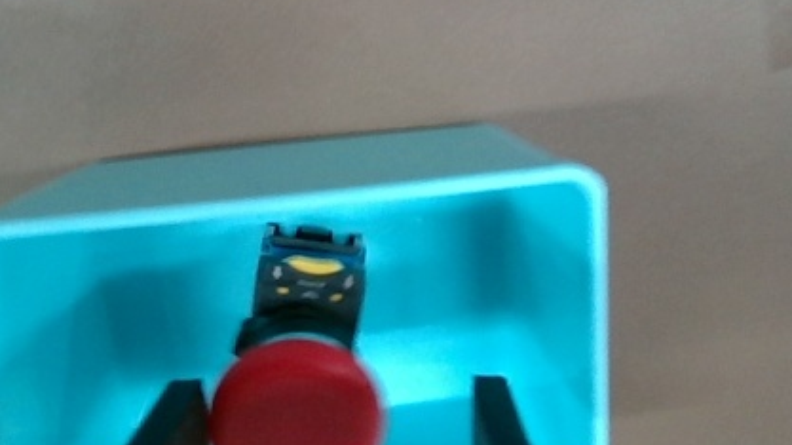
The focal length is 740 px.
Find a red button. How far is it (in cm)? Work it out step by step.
Location: (297, 417)
Edge pixels: (211, 420), (382, 420)
Size in pixels = 382 - 211 = 171 px
Actual size ≈ 3.5 cm
Distance = focal length * actual size / size in pixels = 740 * 3.5 / 171 = 15.1 cm
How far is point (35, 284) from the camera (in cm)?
18.8
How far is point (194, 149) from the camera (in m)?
0.216
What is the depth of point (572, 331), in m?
0.176
